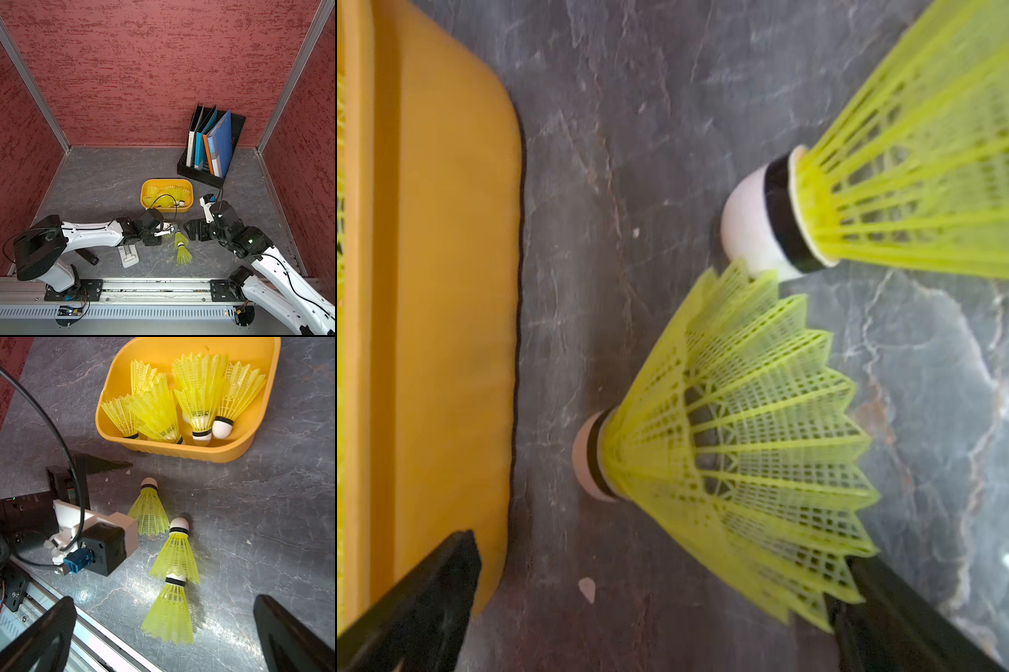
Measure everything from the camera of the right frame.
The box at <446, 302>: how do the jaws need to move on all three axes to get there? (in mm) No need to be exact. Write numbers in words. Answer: Sixty-one millimetres left, forty-four millimetres up, forty-five millimetres forward
